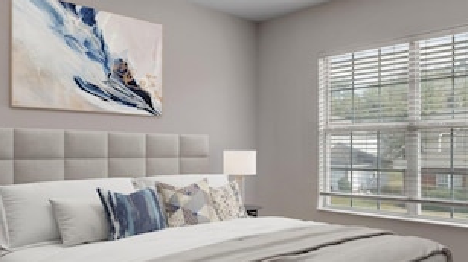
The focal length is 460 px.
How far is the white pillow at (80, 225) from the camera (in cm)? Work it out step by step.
Edge pixels: (56, 223), (109, 223)
Actual size ≈ 31.0 cm
Apparent size = 109 - 56 = 53 px
Distance from the camera = focal length × actual size / apparent size = 460 × 31.0 / 53 = 269.1 cm
